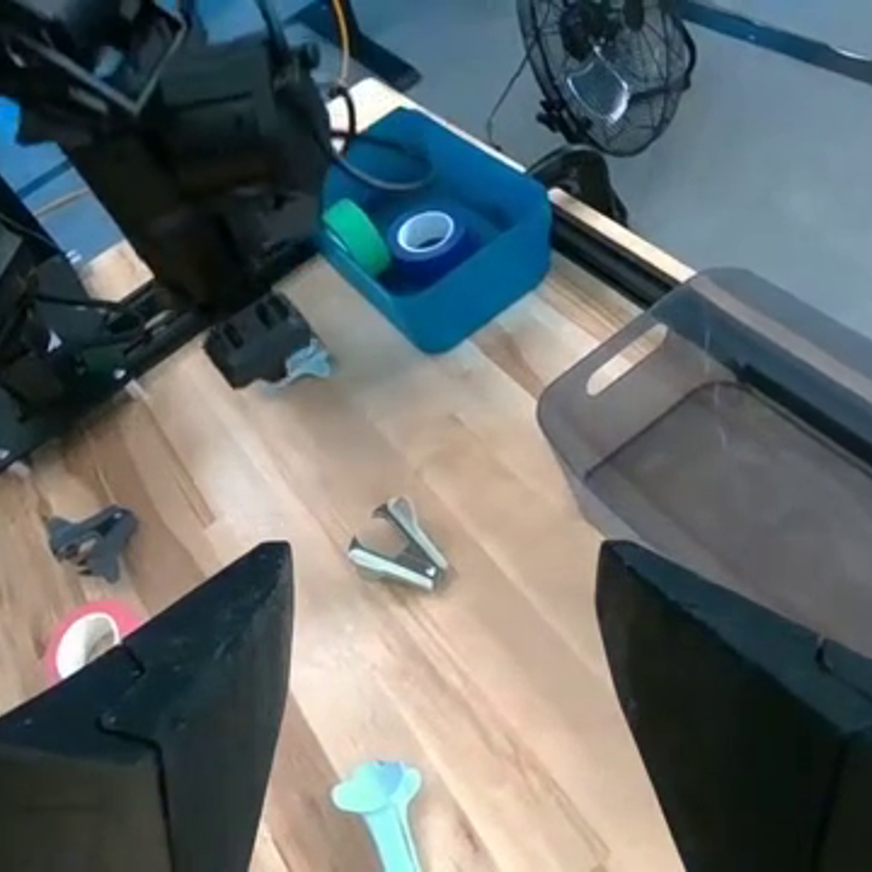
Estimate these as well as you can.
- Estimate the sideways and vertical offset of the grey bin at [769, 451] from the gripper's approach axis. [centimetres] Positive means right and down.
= 20, 10
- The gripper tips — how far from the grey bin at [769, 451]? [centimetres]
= 38
